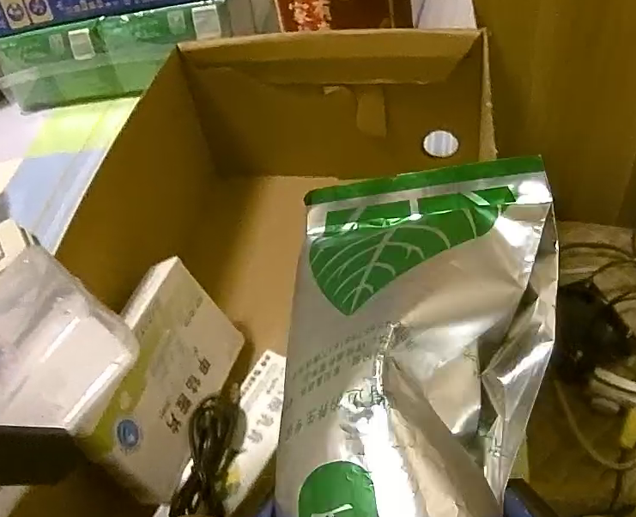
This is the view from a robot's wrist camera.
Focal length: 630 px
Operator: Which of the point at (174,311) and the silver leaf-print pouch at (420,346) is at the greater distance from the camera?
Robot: That's the point at (174,311).
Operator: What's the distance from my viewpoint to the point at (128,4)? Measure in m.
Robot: Roughly 0.517 meters from the viewpoint.
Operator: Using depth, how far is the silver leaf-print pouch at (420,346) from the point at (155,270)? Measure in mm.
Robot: It's about 242 millimeters.
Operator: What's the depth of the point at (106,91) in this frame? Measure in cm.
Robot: It's about 58.4 centimeters away.
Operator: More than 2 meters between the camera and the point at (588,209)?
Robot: No
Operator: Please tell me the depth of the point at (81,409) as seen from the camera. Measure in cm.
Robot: Approximately 18.5 centimeters.
